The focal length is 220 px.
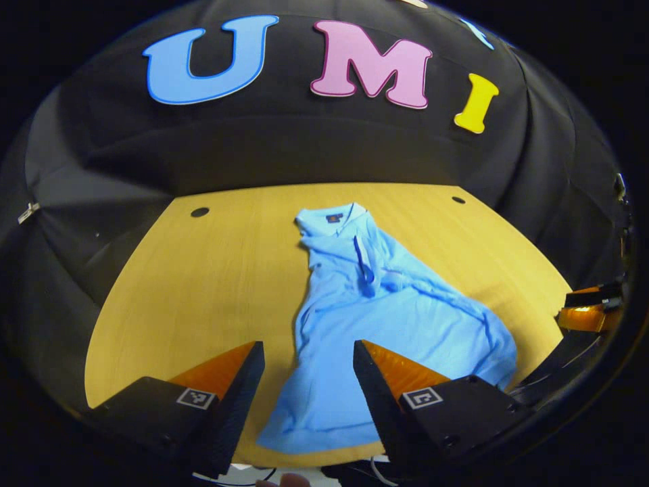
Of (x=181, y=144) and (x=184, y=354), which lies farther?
(x=181, y=144)

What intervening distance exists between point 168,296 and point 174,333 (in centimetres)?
8.7

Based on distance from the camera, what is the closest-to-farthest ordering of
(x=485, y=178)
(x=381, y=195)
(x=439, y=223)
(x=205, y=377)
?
(x=205, y=377) → (x=439, y=223) → (x=381, y=195) → (x=485, y=178)

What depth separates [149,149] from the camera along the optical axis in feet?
1.293

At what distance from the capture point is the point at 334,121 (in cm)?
49.4

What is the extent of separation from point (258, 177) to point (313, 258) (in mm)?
391

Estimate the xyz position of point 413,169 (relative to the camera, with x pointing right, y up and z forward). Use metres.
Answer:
(0.312, 0.290, 0.669)

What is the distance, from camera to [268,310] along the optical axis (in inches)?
11.45

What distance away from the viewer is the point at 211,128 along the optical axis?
42.7cm

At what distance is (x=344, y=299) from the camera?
0.297 metres

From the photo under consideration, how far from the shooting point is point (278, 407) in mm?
167

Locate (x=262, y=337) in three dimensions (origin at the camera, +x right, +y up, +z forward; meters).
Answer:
(-0.080, -0.140, 0.252)

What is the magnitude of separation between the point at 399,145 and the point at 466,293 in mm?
516

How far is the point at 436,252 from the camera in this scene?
42.0cm

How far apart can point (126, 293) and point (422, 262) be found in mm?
587

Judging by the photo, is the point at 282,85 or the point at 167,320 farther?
the point at 282,85

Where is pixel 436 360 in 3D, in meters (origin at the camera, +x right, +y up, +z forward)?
(0.150, -0.170, 0.217)

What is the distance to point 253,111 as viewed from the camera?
42.3 centimetres

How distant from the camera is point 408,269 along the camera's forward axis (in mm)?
349

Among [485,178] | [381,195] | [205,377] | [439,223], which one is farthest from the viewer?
[485,178]

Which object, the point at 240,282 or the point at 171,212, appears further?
the point at 171,212

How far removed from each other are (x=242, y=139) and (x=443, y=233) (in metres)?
0.587

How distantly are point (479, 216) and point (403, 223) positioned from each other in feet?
1.078
